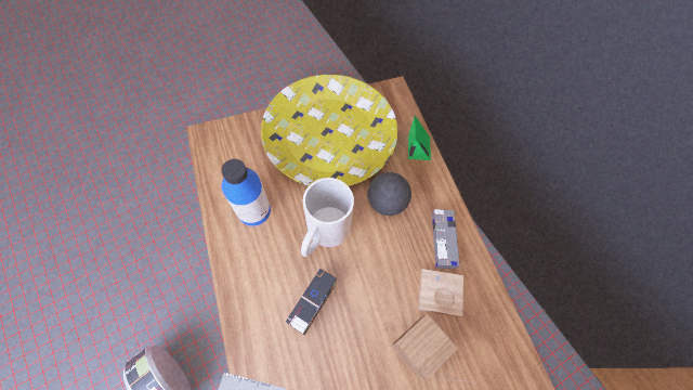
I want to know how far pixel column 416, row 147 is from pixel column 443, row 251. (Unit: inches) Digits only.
7
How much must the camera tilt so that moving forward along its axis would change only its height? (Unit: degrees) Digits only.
25
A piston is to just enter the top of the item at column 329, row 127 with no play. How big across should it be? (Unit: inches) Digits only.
9
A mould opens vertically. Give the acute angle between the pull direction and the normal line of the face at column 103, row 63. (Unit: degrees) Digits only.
0
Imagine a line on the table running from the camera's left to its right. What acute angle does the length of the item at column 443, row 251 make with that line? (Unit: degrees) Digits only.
89
